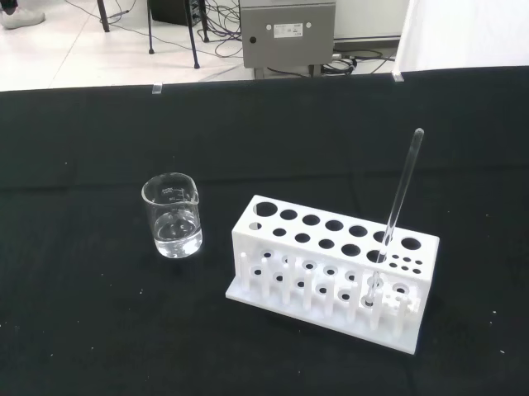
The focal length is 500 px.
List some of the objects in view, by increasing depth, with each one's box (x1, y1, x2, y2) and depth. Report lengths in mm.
1. white test tube rack: [226, 196, 439, 354]; 577 mm
2. glass beaker: [141, 172, 203, 258]; 681 mm
3. gray metal box: [240, 0, 336, 68]; 2350 mm
4. black cable: [322, 59, 357, 76]; 2727 mm
5. white shoe: [0, 7, 45, 29]; 3139 mm

